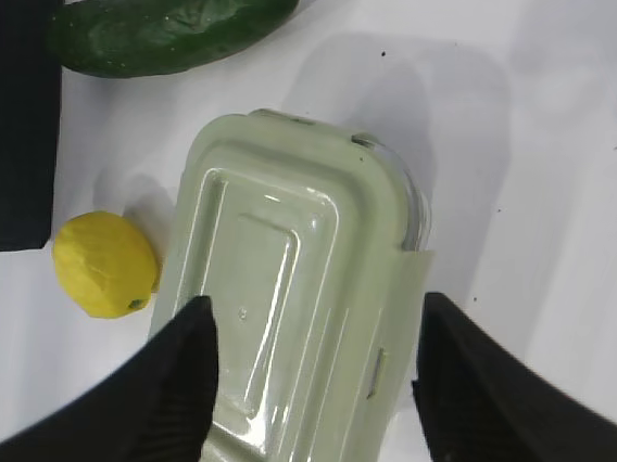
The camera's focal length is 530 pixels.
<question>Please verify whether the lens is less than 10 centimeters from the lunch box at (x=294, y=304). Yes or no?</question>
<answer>no</answer>
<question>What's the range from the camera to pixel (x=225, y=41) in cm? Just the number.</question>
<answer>24</answer>
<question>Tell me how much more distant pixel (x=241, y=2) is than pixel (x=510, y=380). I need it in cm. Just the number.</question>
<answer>15</answer>
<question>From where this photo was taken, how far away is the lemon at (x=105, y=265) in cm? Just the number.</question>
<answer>28</answer>
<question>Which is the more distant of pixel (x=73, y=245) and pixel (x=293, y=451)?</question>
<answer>pixel (x=73, y=245)</answer>
